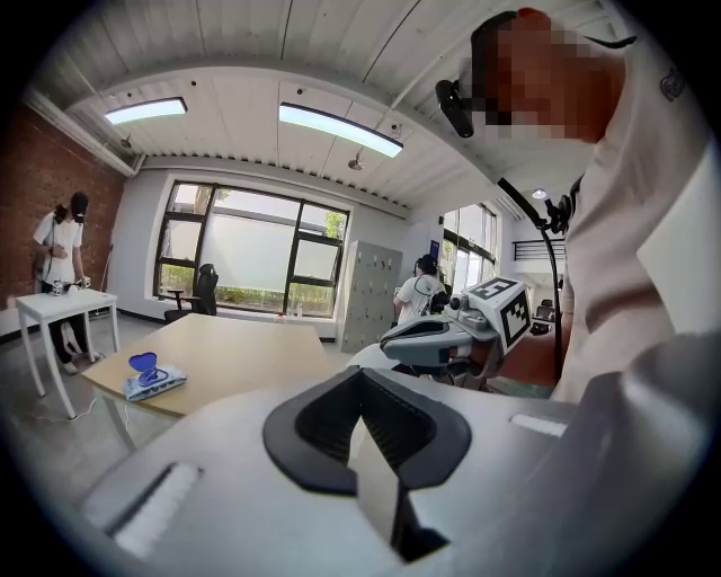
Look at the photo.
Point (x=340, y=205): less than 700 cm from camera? Yes
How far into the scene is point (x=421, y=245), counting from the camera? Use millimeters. Approx. 3675 mm
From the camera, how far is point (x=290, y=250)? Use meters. Approx. 2.978 m
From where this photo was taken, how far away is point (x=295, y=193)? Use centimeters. Approx. 274.2 cm
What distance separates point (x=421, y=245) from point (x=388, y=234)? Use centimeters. Approx. 89.5 cm
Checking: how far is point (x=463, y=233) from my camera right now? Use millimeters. Approx. 4443 mm
